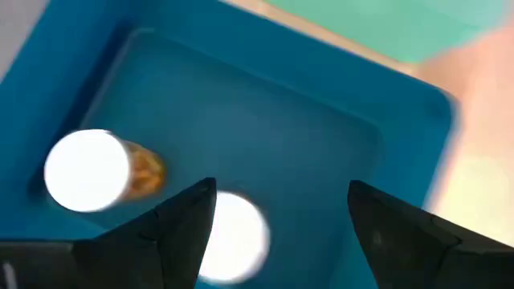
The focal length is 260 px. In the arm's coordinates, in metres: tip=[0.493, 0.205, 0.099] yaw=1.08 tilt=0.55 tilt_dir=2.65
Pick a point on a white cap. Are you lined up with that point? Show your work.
White cap: pixel (88, 164)
Spot straight below the gripper: (272, 196)
Error right in the picture ≈ -0.100 m
Error up in the picture ≈ 0.015 m
Picture right, in the arm's axes = (cos(yaw), sin(yaw)) = (cos(1.08), sin(1.08)) = (0.471, 0.882)
Picture up, in the arm's axes = (-sin(yaw), cos(yaw)) = (-0.882, 0.471)
Move = error right × picture right + error up × picture up = -0.100 × (0.471, 0.882) + 0.015 × (-0.882, 0.471) = (-0.060, -0.081) m
New position = tip + move = (0.493, 0.205) + (-0.060, -0.081) = (0.433, 0.124) m
Length of the move = √((-0.060)² + (-0.081)²) = 0.101 m
Lined up (within 0.02 m)? 0.101 ≥ 0.02, so no
